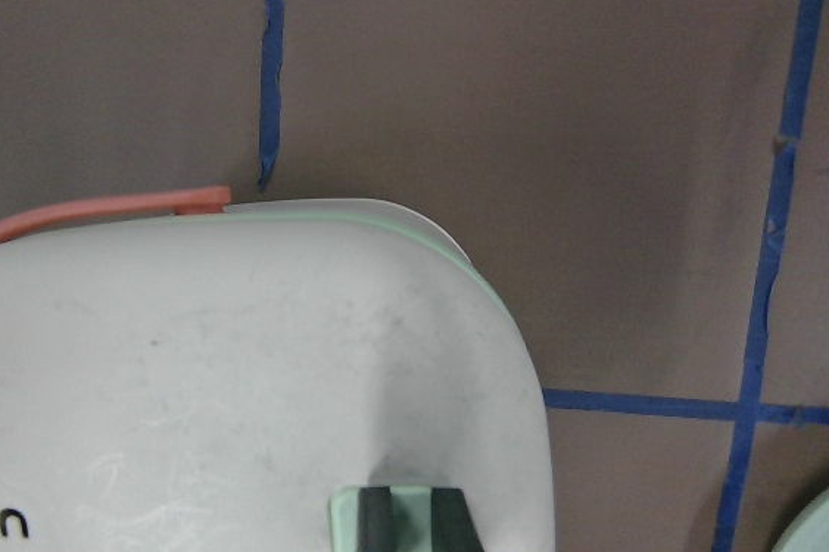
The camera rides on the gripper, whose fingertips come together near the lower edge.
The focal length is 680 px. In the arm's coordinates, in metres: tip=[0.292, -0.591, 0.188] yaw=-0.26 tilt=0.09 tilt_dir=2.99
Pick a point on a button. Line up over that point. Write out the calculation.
Button: pixel (343, 515)
Spot straight below the gripper: (411, 530)
Gap right in the image ≈ -0.015 m
Gap up in the image ≈ 0.003 m
Image right, in the arm's axes = (cos(yaw), sin(yaw)) = (cos(-0.26), sin(-0.26)) = (0.966, -0.257)
Image up, in the arm's axes = (-sin(yaw), cos(yaw)) = (0.257, 0.966)
Move = gap right × image right + gap up × image up = -0.015 × (0.966, -0.257) + 0.003 × (0.257, 0.966) = (-0.014, 0.007) m
New position = tip + move = (0.292, -0.591) + (-0.014, 0.007) = (0.278, -0.584) m
Distance to move = √((-0.014)² + 0.007²) = 0.016 m
Already lined up (within 0.02 m)? 0.016 < 0.02, so yes
